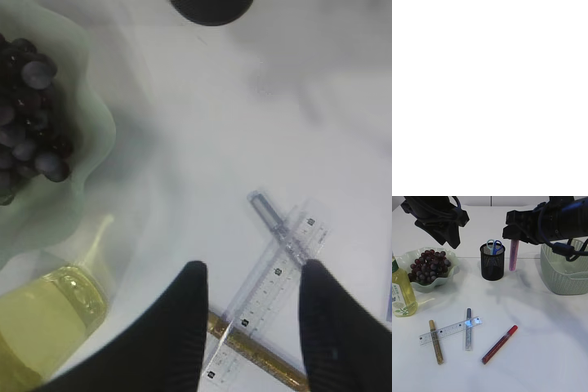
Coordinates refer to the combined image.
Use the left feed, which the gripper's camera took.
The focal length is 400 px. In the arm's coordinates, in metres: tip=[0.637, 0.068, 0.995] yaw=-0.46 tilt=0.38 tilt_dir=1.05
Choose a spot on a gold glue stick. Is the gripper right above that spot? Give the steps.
Gold glue stick: pixel (255, 355)
Spot straight below the gripper: (244, 223)
Gap right in the image ≈ 0.010 m
Gap up in the image ≈ -0.109 m
Image right, in the arm's axes = (cos(yaw), sin(yaw)) = (cos(-0.46), sin(-0.46)) = (0.896, -0.444)
Image up, in the arm's axes = (-sin(yaw), cos(yaw)) = (0.444, 0.896)
Move = gap right × image right + gap up × image up = 0.010 × (0.896, -0.444) + (-0.109) × (0.444, 0.896) = (-0.039, -0.102) m
Goal = tip + move = (0.637, 0.068) + (-0.039, -0.102) = (0.598, -0.034) m
Distance to move = √((-0.039)² + (-0.102)²) = 0.109 m
Lined up (within 0.02 m)? 0.109 ≥ 0.02, so no
